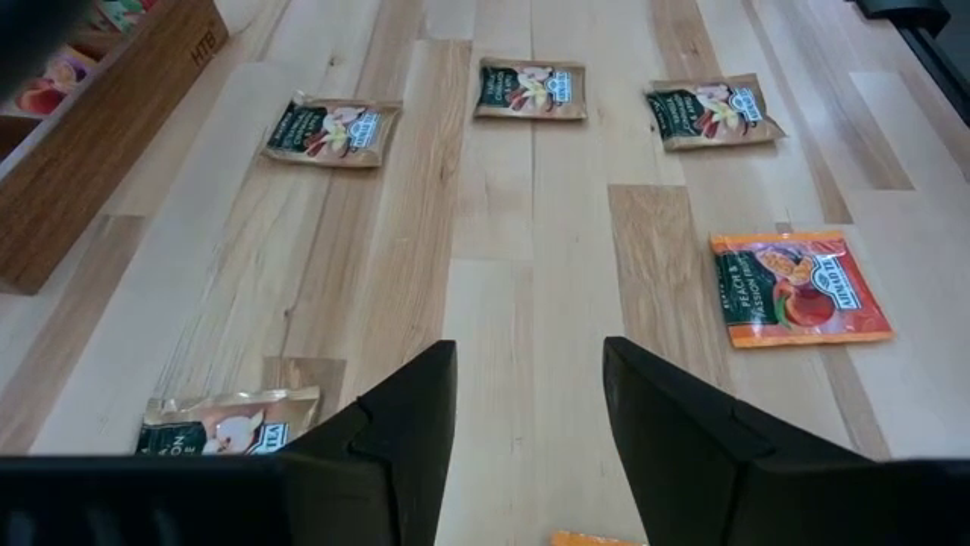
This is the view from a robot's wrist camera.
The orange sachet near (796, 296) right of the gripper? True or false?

true

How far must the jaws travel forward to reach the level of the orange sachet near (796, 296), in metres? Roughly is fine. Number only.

0.13

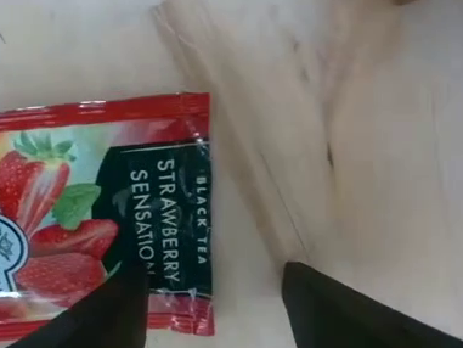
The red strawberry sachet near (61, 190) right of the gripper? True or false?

false

